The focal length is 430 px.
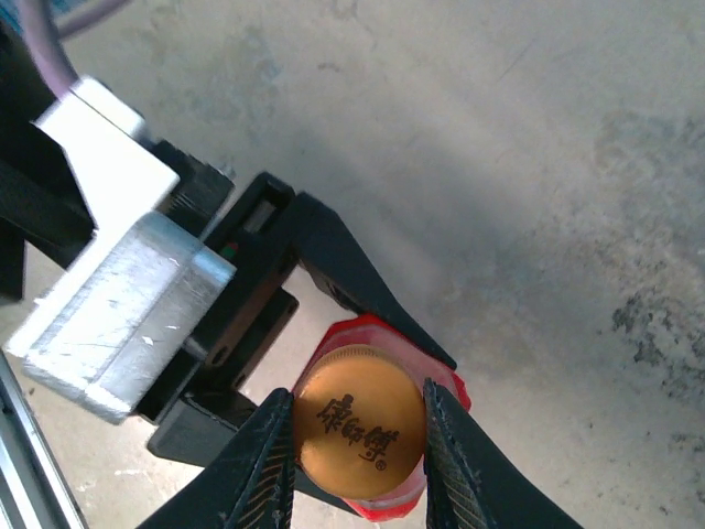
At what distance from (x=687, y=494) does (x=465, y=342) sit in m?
0.165

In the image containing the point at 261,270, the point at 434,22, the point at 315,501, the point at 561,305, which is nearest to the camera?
the point at 261,270

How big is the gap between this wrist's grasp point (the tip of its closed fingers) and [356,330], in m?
0.062

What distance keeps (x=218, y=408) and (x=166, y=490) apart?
7.34 inches

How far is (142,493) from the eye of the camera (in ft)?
0.986

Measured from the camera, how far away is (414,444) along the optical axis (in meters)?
0.091

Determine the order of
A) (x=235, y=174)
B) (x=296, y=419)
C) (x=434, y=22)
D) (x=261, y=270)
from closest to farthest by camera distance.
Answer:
(x=296, y=419) < (x=261, y=270) < (x=235, y=174) < (x=434, y=22)

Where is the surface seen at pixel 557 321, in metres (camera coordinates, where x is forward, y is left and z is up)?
(0.315, -0.151, -0.043)

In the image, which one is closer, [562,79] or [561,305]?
[561,305]

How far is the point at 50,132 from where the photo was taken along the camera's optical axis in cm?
9.7

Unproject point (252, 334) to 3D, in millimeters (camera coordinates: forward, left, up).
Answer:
(201, 46, -34)

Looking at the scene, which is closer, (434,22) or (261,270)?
(261,270)

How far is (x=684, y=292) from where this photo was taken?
31.4 centimetres

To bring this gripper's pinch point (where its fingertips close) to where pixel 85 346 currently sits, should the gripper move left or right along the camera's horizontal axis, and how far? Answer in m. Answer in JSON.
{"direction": "left", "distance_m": 0.059}

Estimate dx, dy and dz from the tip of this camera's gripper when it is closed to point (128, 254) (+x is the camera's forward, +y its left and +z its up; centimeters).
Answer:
(0.1, 5.2, 3.4)

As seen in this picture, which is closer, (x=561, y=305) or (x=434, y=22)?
(x=561, y=305)

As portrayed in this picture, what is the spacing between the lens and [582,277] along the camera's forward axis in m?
0.324

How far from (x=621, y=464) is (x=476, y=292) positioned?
14.6 centimetres

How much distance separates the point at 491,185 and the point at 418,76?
0.419ft

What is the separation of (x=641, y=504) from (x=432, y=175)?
27.1 cm

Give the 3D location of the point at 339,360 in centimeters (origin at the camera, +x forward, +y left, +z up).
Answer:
(9.3, 0.3, -2.1)

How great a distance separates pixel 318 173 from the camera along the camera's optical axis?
37.2 centimetres

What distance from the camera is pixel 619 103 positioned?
1.213ft

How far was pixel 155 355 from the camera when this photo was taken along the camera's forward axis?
3.81 inches

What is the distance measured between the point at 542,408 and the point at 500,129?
0.747ft

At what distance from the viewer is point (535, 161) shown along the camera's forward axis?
35.8cm

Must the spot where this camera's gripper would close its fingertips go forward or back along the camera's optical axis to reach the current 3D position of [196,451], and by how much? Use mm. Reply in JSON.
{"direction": "forward", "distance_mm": 60}
